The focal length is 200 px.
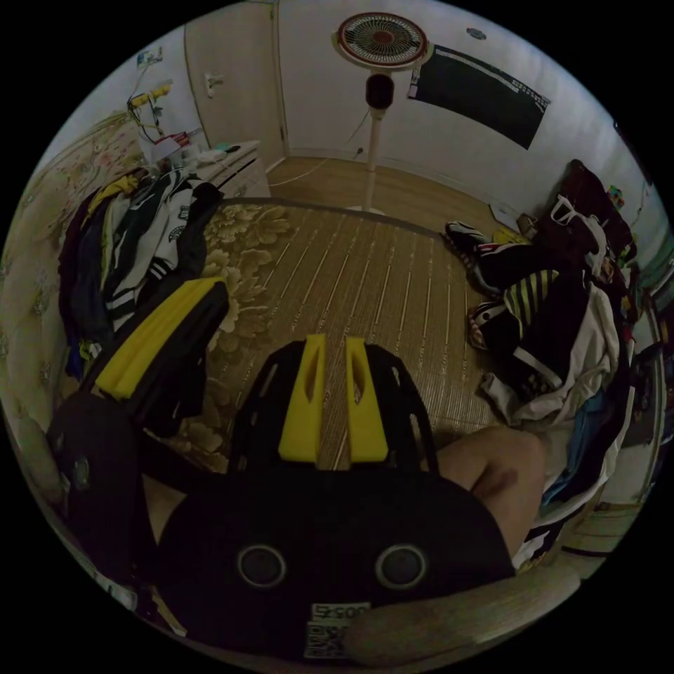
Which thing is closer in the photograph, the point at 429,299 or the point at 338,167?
the point at 429,299

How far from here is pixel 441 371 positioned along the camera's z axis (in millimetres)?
438

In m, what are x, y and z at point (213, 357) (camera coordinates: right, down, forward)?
(-0.316, 0.044, 0.436)

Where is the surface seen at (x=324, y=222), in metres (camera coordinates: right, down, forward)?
(-0.049, -0.397, 0.600)

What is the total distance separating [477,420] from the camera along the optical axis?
396 millimetres

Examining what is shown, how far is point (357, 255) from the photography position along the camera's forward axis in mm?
548

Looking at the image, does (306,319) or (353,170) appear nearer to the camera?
(306,319)

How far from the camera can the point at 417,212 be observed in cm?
152.8

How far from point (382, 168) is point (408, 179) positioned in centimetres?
37.2

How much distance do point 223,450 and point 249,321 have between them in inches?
12.73

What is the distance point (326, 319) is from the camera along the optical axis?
0.48m

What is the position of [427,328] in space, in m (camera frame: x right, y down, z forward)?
(0.227, -0.030, 0.475)

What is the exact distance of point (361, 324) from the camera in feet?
1.55

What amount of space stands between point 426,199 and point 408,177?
0.54 m

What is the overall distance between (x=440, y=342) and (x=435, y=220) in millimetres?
1648

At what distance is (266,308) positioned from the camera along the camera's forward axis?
485 millimetres

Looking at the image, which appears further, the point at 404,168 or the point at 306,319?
the point at 404,168

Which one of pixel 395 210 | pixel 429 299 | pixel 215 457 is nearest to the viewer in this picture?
pixel 215 457

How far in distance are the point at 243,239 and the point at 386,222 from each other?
498 millimetres

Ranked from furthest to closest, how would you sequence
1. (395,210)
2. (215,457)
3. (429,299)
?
(395,210)
(429,299)
(215,457)

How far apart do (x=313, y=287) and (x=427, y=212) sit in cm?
175.6

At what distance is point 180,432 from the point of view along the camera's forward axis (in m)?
0.37

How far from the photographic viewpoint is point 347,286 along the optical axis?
1.674ft
